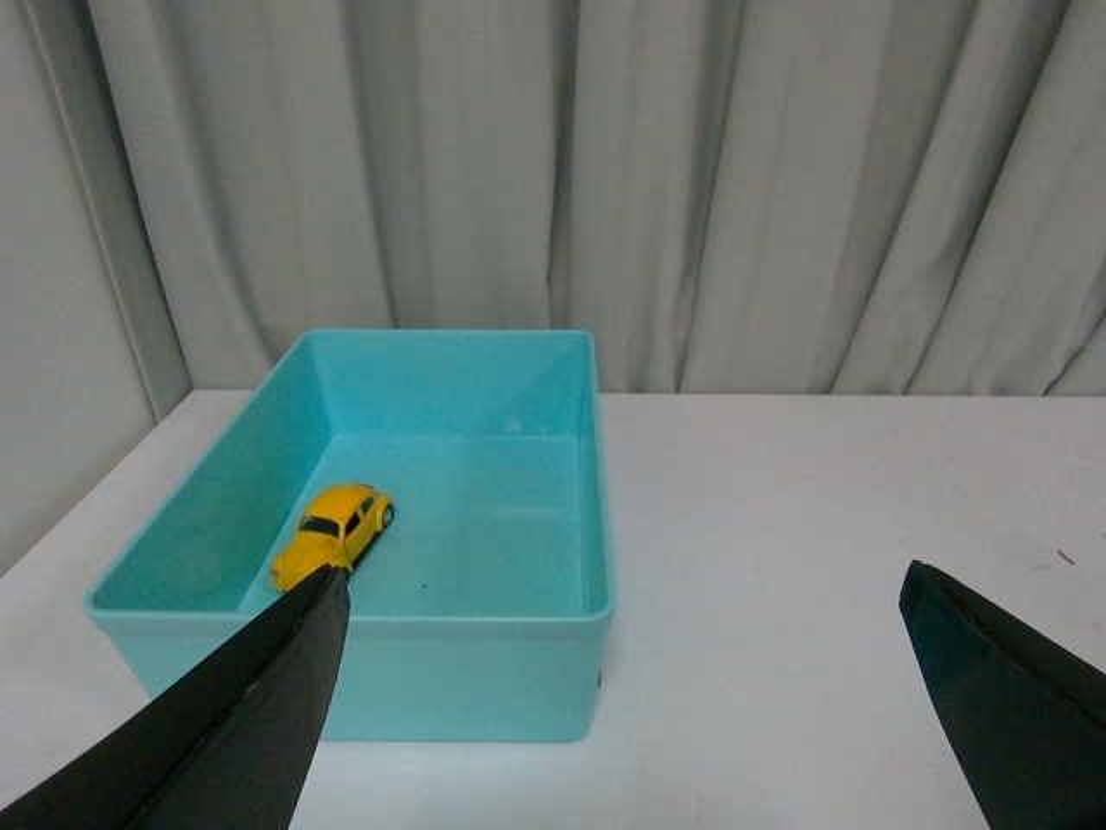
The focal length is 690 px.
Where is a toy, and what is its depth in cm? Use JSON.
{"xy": [343, 519], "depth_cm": 43.9}
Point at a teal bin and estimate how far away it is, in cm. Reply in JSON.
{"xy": [481, 597], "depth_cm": 44.3}
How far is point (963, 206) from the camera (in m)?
0.573
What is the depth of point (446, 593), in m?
0.446
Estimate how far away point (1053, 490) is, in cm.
55.5
